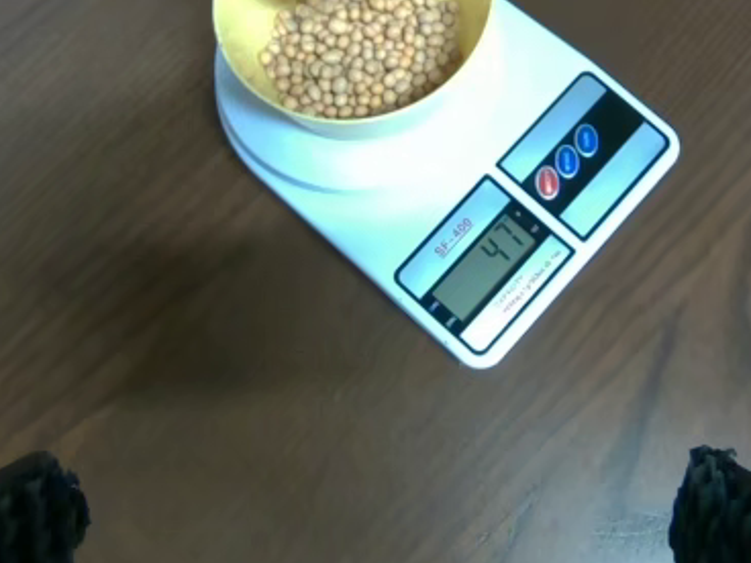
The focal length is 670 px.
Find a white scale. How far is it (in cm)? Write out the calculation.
Pixel: (470, 205)
Edge pixels: (330, 240), (528, 17)
Apparent size = √((528 − 330)² + (240 − 17)²) = 298 px
Actual size ≈ 15.1 cm
Depth = focal length × actual size / apparent size = 670 × 15.1 / 298 = 33.9 cm
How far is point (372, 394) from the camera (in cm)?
31.5
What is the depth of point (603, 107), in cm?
32.2
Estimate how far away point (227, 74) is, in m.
0.323
